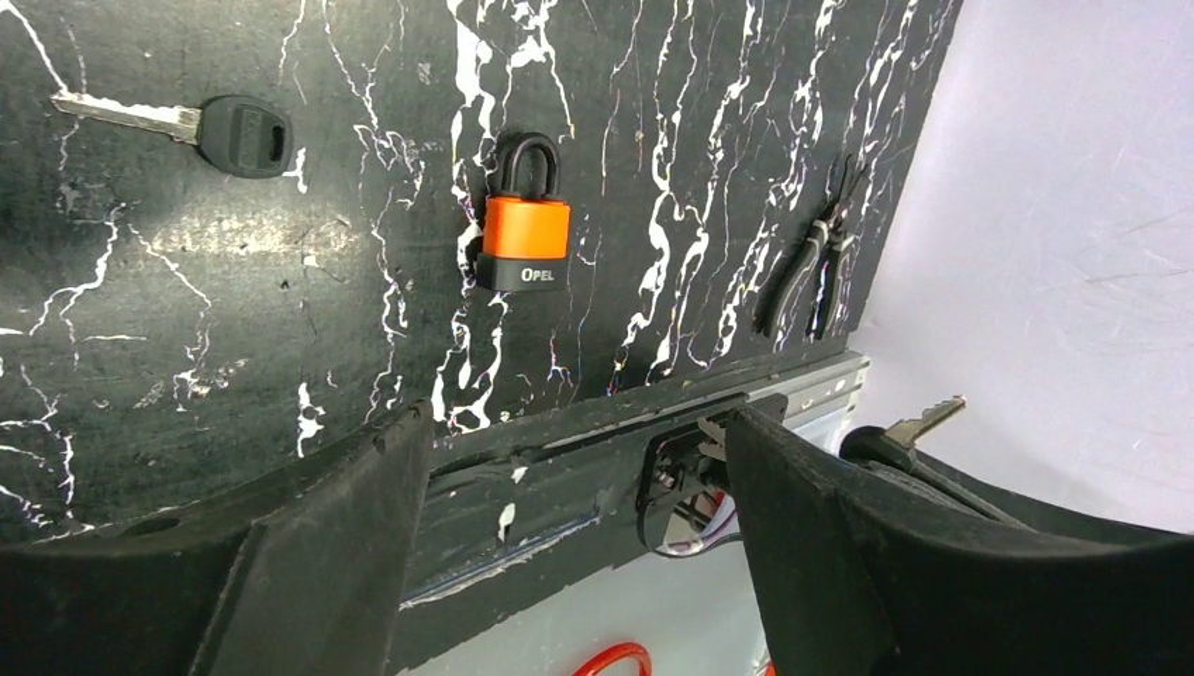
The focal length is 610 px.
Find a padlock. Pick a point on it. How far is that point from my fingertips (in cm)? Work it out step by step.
Where the fingertips would meet: pixel (576, 416), depth ≈ 14.9 cm
Padlock: pixel (524, 249), depth ≈ 27.9 cm
Forward = object depth - fingertip depth = 27.9 - 14.9 = 13.0 cm
Right of the fingertips ≈ -2.6 cm
Down from the fingertips ≈ -6.1 cm
Total distance = √(forward² + right² + down²) = √(13.0² + (-2.6)² + (-6.1)²) = 14.6 cm
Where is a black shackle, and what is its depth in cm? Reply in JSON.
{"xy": [532, 141], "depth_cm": 27.4}
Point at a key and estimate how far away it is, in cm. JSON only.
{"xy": [238, 130], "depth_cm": 19.9}
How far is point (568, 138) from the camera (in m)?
0.301
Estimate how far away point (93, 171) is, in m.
0.181
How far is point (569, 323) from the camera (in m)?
0.349
